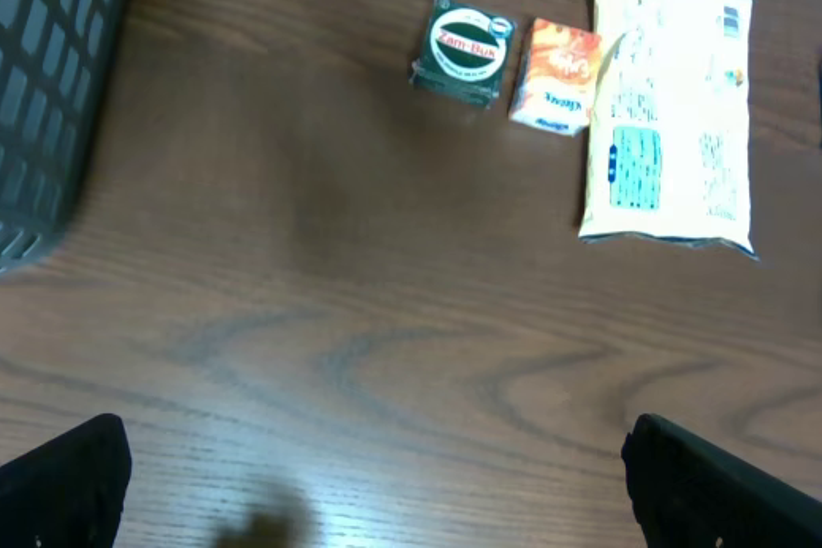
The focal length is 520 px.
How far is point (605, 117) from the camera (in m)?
0.363
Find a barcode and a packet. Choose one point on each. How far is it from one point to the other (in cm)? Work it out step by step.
Barcode: pixel (729, 22), depth ≈ 37.7 cm
Packet: pixel (670, 119), depth ≈ 36.3 cm
Offset in the image plane ≈ 9.2 cm
Depth offset = 37.7 - 36.3 = 1.4 cm
Distance = √(offset in the image plane² + depth offset²) = √(9.2² + 1.4²) = 9.3 cm
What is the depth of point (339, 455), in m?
0.340
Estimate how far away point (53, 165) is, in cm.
28.2
